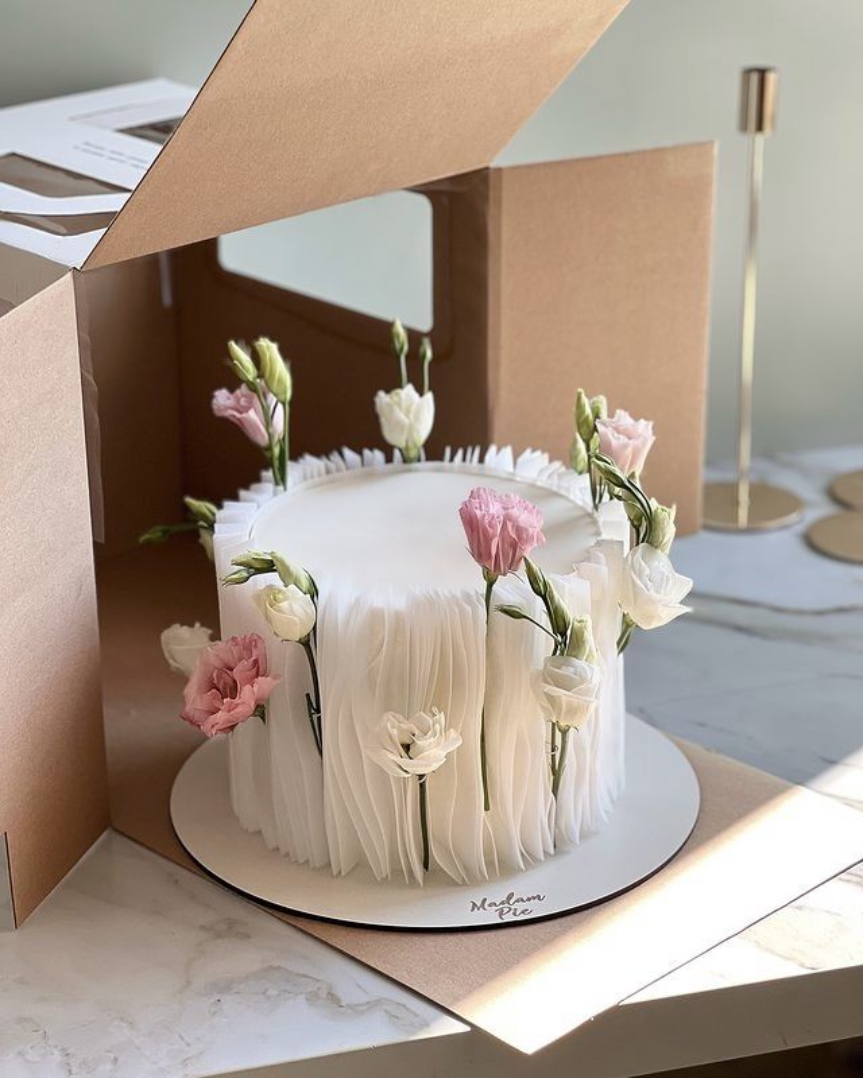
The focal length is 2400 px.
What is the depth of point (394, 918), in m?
1.133
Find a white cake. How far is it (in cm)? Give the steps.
Position in the image: (421, 667)
Edge pixels: (409, 465), (437, 869)
Size in the image = sqrt((437 - 409)^2 + (869 - 465)^2) = 405 px
True size ≈ 19.5 cm
Depth = focal length * true size / size in the image = 2400 * 19.5 / 405 = 115.6 cm
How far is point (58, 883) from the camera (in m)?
1.178
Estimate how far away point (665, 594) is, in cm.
112.3
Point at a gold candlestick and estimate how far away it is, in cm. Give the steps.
Position in the image: (745, 492)
Edge pixels: (745, 528), (757, 68)
Size in the image = sqrt((757 - 745)^2 + (528 - 68)^2) = 460 px
True size ≈ 30.7 cm
Depth = focal length * true size / size in the image = 2400 * 30.7 / 460 = 160.2 cm
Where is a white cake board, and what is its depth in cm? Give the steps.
Position in the image: (442, 898)
Edge pixels: (200, 861), (689, 833)
Size in the image = sqrt((689 - 200)^2 + (861 - 833)^2) = 490 px
True size ≈ 24.0 cm
Depth = focal length * true size / size in the image = 2400 * 24.0 / 490 = 117.6 cm
